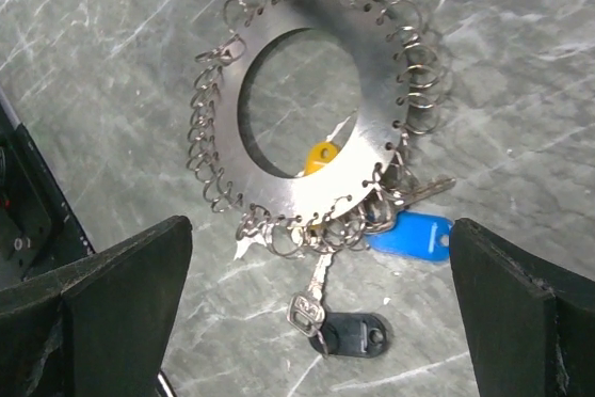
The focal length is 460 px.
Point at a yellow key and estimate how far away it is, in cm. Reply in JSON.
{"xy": [324, 149], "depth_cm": 26.2}
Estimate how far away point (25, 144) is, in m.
0.412
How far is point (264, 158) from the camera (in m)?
0.283
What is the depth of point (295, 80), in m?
0.275
